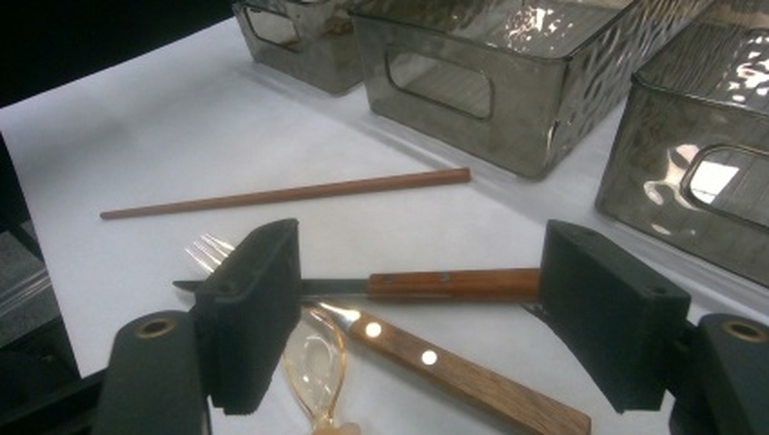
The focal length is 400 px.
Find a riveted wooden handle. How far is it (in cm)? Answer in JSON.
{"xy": [541, 415], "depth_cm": 14.1}
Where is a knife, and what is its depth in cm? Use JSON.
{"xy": [501, 285], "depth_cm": 17.8}
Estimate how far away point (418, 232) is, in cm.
22.2
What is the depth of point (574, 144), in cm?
24.2
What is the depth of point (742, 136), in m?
0.140
